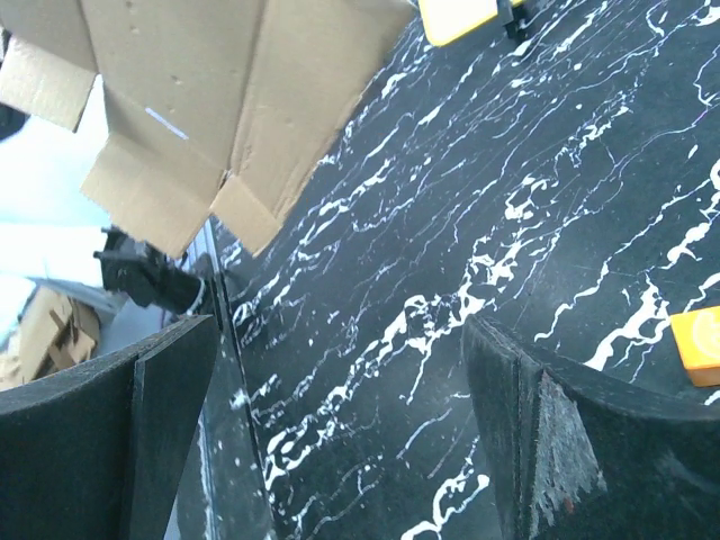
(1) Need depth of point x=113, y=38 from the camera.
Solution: about 8.6 inches
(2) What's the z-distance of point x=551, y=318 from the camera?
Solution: about 11.3 inches
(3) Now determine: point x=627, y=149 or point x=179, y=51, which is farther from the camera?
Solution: point x=627, y=149
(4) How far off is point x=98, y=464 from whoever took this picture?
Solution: about 3.2 inches
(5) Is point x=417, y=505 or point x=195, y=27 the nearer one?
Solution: point x=195, y=27
